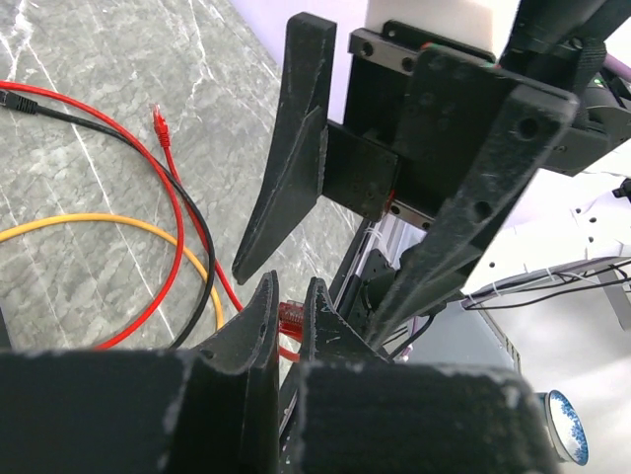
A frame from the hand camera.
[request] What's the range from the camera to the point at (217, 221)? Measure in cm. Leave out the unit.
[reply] 44.0
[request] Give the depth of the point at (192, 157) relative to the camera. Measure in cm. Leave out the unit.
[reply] 44.9
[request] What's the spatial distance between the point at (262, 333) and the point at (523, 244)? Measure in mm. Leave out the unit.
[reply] 436
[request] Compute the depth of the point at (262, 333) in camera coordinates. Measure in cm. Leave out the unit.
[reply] 9.0
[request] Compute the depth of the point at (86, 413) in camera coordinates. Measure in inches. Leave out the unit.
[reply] 1.2
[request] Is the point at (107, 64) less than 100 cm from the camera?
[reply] Yes
